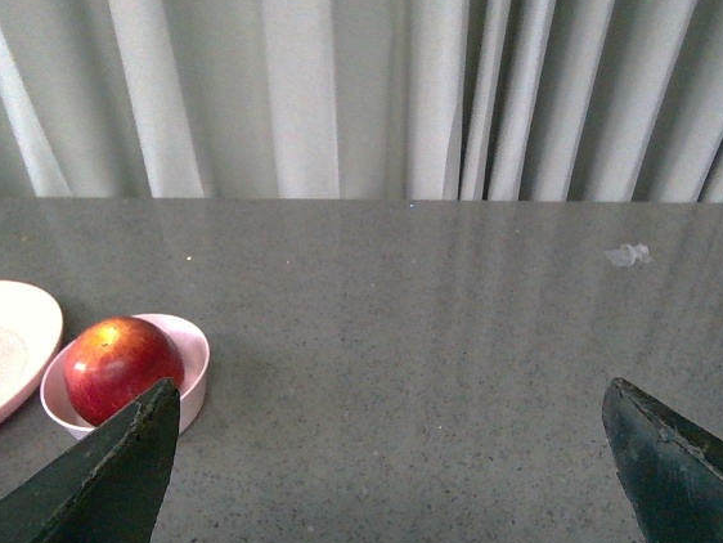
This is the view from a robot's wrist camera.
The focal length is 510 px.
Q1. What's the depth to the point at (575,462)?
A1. About 14.1 in from the camera.

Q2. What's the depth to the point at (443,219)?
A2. About 26.6 in from the camera.

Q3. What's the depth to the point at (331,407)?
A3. About 15.6 in from the camera.

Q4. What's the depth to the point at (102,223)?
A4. About 25.7 in from the camera.

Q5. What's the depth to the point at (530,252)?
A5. About 23.7 in from the camera.

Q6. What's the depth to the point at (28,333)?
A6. About 18.1 in from the camera.

